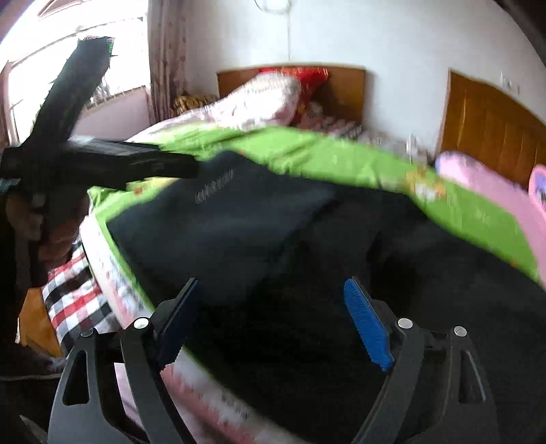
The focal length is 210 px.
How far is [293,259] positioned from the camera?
14.4 cm

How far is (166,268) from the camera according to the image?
149mm

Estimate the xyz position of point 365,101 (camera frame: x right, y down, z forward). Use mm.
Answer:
(669, -918, 1248)

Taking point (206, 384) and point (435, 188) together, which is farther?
point (435, 188)

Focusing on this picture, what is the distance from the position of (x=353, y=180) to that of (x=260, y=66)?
182.1 centimetres

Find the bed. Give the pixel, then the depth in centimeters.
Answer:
(103, 260), 19.4 centimeters

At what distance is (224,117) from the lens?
130.6 cm

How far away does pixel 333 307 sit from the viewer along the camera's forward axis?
0.403ft

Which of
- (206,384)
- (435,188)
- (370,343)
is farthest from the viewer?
(435,188)

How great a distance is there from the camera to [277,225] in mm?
174

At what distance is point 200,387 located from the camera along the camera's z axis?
10.8 cm

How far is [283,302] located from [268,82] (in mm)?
1500

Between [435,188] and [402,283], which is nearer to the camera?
[402,283]

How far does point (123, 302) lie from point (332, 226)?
207mm

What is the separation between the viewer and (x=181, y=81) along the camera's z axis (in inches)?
71.30

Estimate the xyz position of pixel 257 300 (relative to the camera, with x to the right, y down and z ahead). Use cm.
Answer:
(-1.0, 4.6, 12.7)

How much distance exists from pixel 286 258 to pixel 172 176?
0.323 ft

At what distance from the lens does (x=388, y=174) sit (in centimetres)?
35.2
